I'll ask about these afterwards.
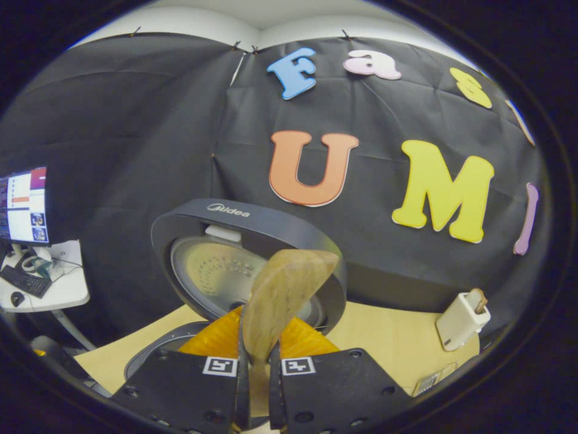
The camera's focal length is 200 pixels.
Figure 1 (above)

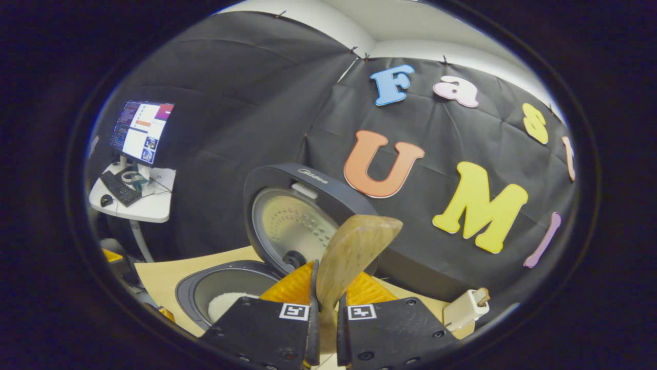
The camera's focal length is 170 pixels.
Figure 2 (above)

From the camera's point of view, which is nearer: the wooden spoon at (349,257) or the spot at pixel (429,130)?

the wooden spoon at (349,257)

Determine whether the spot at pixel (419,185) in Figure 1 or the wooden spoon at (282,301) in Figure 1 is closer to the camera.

the wooden spoon at (282,301) in Figure 1

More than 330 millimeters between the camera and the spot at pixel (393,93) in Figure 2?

yes

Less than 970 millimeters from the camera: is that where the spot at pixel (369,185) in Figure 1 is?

yes

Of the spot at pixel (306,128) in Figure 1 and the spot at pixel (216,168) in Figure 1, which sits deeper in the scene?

the spot at pixel (216,168) in Figure 1

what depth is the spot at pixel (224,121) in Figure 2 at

720 millimeters

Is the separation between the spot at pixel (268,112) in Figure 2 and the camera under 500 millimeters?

no

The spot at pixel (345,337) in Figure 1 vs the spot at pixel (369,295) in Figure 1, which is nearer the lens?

the spot at pixel (345,337) in Figure 1

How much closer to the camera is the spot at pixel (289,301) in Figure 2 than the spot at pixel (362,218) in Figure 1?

539 millimeters

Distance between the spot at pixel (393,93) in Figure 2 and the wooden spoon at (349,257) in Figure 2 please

957 millimeters

